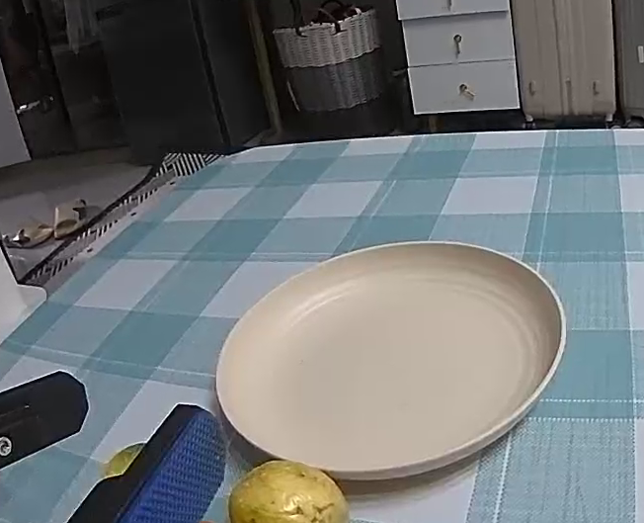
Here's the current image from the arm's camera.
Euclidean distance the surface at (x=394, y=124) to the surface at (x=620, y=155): 1.76 metres
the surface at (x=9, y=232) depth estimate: 2.42 metres
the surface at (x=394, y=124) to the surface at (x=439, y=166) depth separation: 1.64 metres
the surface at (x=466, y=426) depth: 0.30 metres
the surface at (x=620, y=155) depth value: 0.55 metres
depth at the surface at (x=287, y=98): 2.46 metres
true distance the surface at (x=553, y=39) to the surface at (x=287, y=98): 1.13 metres
